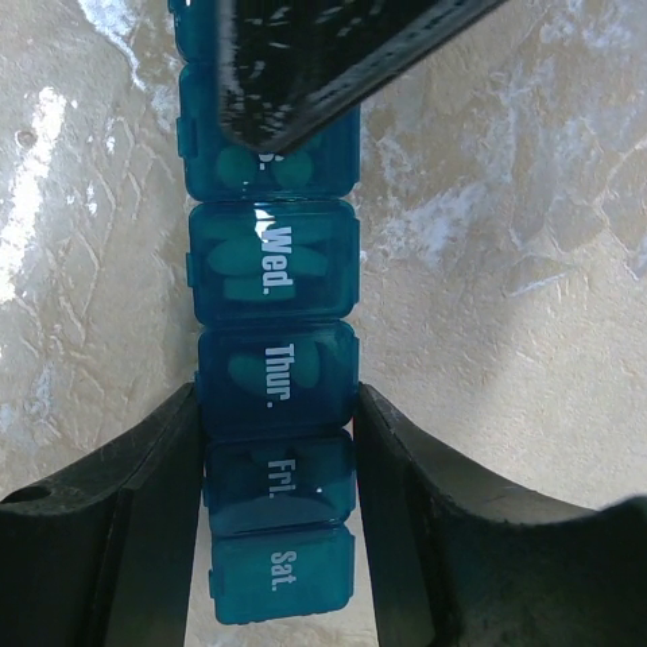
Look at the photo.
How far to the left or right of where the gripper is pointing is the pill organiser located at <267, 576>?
Left by 0.003 metres.

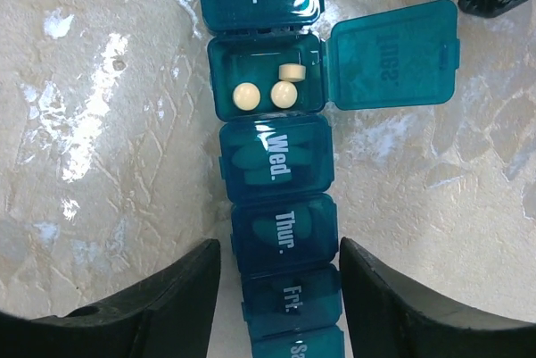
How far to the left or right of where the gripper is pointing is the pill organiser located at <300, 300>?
Right by 0.009 metres.

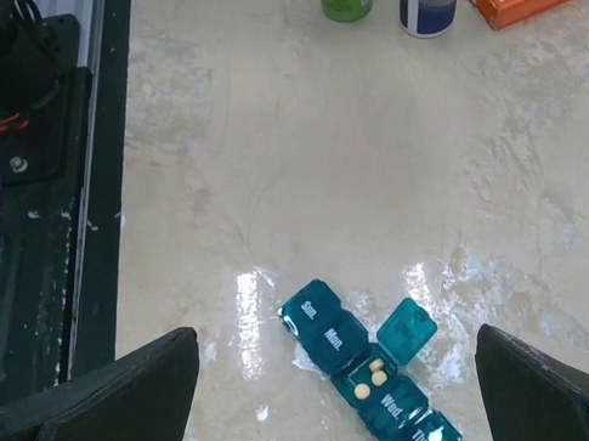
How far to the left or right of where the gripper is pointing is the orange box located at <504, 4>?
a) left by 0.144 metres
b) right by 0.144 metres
b) right by 0.144 metres

